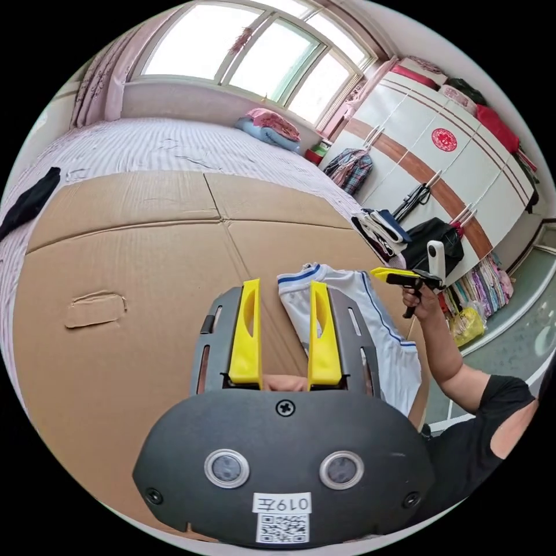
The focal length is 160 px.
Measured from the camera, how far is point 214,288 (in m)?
0.313

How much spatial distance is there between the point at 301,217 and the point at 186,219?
0.480 meters

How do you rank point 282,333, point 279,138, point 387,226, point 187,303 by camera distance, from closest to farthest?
1. point 187,303
2. point 282,333
3. point 387,226
4. point 279,138

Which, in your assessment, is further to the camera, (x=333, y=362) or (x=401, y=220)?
(x=401, y=220)

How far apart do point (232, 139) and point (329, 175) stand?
6.228 ft

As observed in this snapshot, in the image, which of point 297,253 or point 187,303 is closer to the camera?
point 187,303

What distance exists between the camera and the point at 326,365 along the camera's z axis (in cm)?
6.6

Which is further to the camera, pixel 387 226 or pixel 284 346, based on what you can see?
pixel 387 226

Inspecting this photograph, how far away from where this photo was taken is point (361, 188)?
2368 millimetres

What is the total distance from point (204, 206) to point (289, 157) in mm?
1768

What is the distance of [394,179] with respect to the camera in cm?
191.8

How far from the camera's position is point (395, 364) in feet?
1.378

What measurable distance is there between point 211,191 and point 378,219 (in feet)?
3.438

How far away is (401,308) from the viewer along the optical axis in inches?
26.81

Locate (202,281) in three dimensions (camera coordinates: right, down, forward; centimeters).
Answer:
(-15.7, 0.0, 30.9)

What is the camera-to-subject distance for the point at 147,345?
19.8cm

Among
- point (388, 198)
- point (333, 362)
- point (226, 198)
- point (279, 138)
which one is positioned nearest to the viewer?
point (333, 362)

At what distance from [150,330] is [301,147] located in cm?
378.4

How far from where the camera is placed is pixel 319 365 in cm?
6.7

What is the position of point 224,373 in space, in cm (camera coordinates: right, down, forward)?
(-2.5, 4.1, 6.3)

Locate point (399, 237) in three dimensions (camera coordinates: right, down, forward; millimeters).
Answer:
(789, -292, 892)

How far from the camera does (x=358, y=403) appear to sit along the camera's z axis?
45mm

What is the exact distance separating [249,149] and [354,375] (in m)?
1.662
